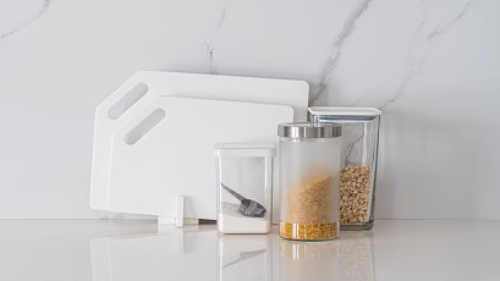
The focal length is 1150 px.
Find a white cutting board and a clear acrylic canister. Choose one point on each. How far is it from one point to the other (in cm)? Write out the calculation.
White cutting board: at (180, 88), depth: about 193.4 cm
Clear acrylic canister: at (355, 161), depth: about 189.3 cm
Difference in the image plane: about 31.1 cm
Depth difference = 193.4 - 189.3 = 4.1 cm
Straight-line distance = sqrt(difference in the image plane^2 + depth difference^2) = sqrt(31.1^2 + 4.1^2) = 31.4 cm
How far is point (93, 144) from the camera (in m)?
1.948
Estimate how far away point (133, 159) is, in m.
1.913
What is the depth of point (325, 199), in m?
1.761
